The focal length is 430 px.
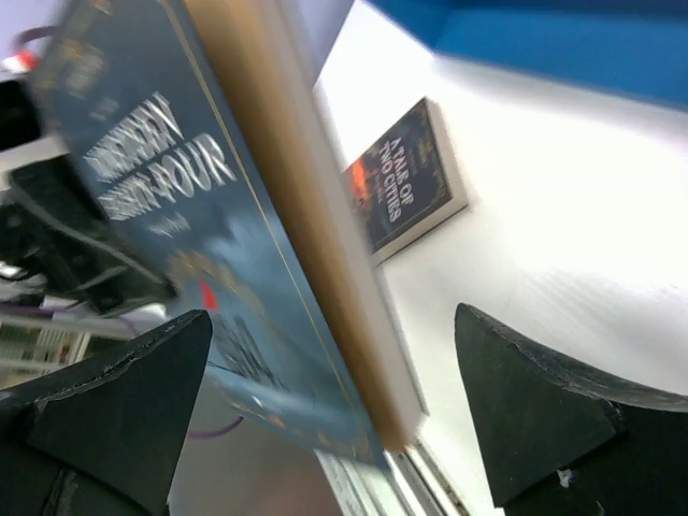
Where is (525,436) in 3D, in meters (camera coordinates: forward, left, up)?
(0.091, -0.039, -0.038)

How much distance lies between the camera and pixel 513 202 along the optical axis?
358 millimetres

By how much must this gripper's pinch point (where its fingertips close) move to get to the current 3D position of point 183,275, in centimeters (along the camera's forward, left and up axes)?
(5.2, 7.2, 1.2)

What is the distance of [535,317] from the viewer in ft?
1.042

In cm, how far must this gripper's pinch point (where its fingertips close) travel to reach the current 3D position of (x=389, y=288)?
30.9

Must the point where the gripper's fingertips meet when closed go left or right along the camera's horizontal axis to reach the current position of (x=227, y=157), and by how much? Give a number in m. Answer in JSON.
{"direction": "left", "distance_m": 0.032}

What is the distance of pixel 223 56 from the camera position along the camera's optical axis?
0.380 ft

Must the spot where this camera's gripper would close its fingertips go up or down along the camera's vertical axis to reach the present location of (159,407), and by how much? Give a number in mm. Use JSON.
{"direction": "down", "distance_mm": 18}

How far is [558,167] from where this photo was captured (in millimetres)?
333

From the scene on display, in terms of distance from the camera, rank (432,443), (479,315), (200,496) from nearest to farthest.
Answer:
(479,315), (432,443), (200,496)

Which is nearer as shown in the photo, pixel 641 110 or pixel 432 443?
pixel 641 110

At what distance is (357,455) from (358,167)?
0.397 m

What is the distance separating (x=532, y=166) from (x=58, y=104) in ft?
1.078

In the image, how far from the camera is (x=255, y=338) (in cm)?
18.5

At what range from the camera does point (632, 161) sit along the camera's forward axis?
290 mm

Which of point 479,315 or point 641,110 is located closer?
point 479,315

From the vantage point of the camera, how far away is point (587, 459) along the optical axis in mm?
67

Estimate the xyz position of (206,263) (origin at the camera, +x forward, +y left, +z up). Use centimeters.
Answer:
(17.9, 5.9, -0.1)

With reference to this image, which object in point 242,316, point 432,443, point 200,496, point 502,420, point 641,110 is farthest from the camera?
point 200,496

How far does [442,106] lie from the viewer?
1.502 feet

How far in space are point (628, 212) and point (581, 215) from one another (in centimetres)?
3.1

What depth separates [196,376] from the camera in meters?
0.133

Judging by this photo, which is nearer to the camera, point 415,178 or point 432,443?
point 432,443

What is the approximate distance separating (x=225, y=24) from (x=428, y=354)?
33.5cm

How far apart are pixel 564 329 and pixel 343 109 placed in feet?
1.489

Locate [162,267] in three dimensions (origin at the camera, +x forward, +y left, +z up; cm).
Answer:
(21.1, 9.1, -0.3)

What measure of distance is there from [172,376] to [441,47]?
1.537 feet
